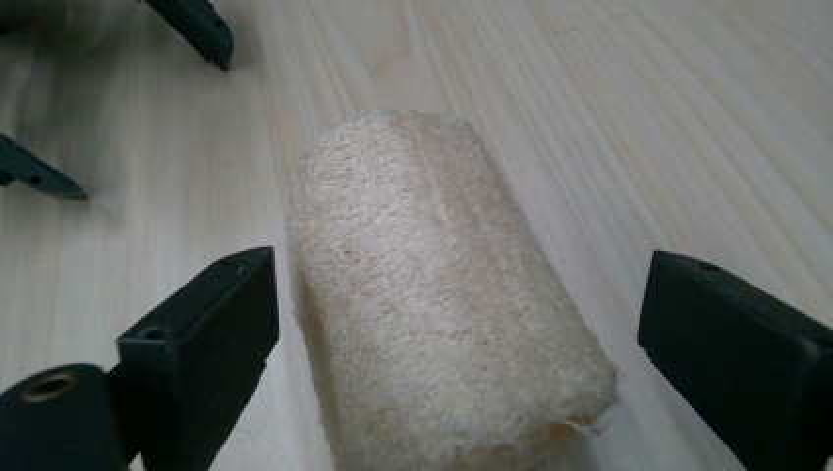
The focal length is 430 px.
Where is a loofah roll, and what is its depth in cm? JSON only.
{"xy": [433, 295], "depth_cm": 8.1}
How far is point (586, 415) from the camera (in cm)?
7.7
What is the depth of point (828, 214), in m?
0.151
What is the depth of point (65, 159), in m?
0.180
